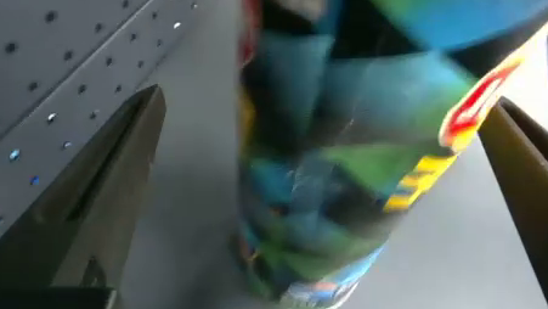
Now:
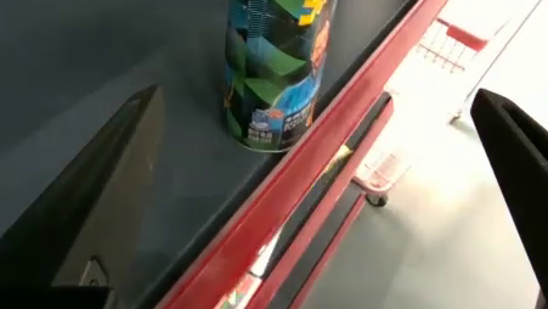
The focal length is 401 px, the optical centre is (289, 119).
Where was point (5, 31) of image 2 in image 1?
out of view
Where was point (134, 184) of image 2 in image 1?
on the gripper
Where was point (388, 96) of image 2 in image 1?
hidden
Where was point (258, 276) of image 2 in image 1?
out of view
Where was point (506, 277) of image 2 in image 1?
out of view
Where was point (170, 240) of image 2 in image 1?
out of view
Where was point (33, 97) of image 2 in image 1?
out of view
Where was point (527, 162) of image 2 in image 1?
on the gripper
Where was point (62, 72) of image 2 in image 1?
out of view
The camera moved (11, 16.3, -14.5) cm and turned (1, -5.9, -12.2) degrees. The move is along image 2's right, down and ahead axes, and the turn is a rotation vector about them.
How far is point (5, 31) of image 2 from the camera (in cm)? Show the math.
In image 1: out of view, so can't triangulate
Estimated depth ≈ 33.3 cm
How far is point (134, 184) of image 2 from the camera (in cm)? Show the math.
In image 1: it moves with the camera, so can't triangulate
Estimated depth ≈ 10.4 cm
